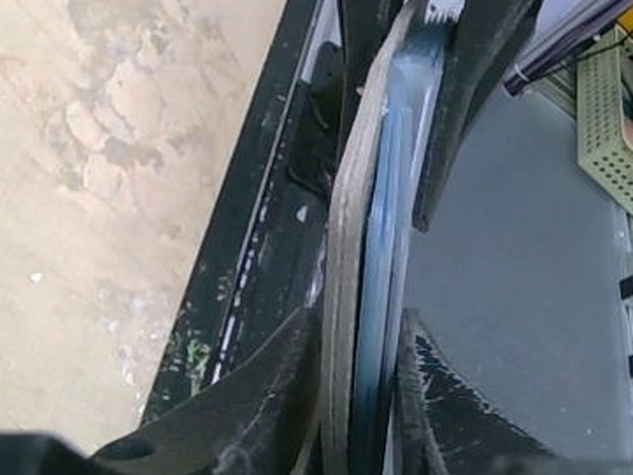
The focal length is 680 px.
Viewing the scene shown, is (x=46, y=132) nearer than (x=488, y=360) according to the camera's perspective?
Yes

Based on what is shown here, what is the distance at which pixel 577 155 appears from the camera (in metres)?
0.953

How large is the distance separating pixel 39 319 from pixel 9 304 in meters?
0.020

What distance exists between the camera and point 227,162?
23.86 inches

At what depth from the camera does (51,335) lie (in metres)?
0.464

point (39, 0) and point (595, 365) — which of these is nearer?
point (39, 0)

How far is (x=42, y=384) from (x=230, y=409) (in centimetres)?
39.7

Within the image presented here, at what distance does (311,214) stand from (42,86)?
0.241m

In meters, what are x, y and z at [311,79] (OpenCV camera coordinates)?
(-0.004, -0.163, 0.702)

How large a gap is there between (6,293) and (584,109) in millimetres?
848

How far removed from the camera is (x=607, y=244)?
0.908 metres

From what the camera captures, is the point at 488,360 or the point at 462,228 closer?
the point at 488,360

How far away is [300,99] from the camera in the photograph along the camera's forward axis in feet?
2.247

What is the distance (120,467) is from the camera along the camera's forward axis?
2.61 inches

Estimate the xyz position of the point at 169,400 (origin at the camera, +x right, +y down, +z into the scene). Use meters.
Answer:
(-0.101, 0.113, 0.494)

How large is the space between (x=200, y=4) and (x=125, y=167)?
215 mm

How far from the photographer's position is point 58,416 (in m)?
0.445

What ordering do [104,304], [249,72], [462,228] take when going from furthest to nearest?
[462,228] → [249,72] → [104,304]

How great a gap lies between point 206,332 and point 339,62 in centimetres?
34.2

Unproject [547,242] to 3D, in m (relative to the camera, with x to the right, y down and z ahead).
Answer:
(0.289, 0.007, 0.825)

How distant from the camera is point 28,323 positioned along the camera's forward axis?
460mm

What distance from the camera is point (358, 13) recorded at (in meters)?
0.158

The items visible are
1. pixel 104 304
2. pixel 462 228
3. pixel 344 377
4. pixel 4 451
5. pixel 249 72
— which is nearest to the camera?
pixel 4 451
